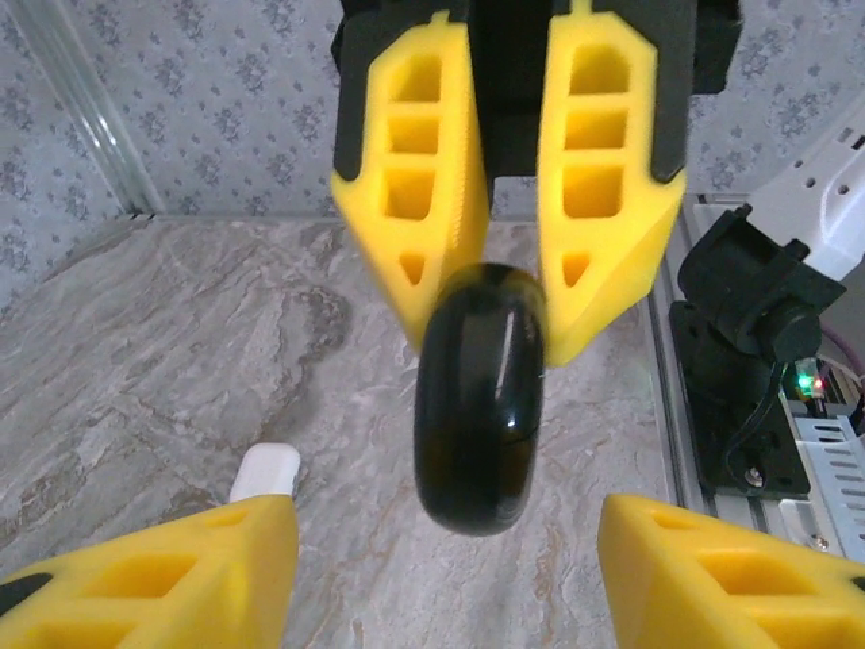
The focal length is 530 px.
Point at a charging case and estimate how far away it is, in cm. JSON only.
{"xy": [479, 406], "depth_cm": 7.8}
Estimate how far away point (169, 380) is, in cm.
50.3
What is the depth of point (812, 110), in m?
0.57
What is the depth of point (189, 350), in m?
0.53
